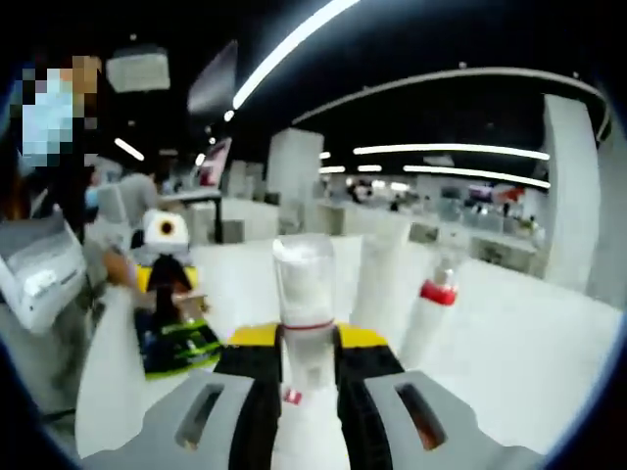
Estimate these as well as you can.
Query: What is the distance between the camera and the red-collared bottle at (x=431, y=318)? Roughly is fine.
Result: 150 millimetres
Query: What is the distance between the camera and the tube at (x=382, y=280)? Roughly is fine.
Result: 208 millimetres
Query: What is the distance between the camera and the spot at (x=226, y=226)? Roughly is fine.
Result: 1950 millimetres
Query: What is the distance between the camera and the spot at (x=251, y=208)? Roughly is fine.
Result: 2117 millimetres
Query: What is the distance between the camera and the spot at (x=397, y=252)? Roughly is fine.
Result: 198 millimetres
